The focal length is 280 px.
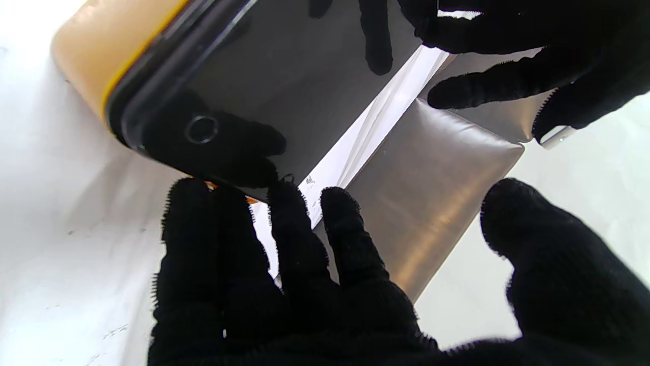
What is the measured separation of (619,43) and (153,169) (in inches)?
10.02

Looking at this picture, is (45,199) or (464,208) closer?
(45,199)

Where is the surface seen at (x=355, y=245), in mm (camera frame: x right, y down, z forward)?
(13, 24, 109)

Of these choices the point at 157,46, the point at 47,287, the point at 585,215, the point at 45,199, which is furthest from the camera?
the point at 585,215

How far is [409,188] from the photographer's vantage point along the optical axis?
0.43m

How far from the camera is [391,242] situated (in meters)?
0.40

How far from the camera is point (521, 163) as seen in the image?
41.0 centimetres

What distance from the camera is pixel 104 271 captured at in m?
0.19

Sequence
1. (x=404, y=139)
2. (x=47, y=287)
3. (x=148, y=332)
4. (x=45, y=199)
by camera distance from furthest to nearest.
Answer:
(x=404, y=139)
(x=148, y=332)
(x=47, y=287)
(x=45, y=199)

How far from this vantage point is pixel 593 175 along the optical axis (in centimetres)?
37.9

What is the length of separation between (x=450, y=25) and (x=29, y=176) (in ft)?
0.81

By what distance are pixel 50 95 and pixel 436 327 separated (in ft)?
1.34

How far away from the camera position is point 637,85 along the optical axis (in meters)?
0.10

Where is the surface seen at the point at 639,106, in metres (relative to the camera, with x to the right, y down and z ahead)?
(0.472, -0.116, 0.404)

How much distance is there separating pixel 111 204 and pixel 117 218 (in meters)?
0.01

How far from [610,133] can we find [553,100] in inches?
16.27

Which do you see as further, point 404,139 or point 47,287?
point 404,139

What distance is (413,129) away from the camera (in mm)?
481

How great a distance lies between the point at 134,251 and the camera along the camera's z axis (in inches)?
7.80

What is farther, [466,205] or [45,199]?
[466,205]

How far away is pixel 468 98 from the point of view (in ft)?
0.57

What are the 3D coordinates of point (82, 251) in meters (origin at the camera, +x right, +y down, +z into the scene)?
(-0.148, 0.041, 0.167)

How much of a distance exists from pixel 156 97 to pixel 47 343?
0.21 meters
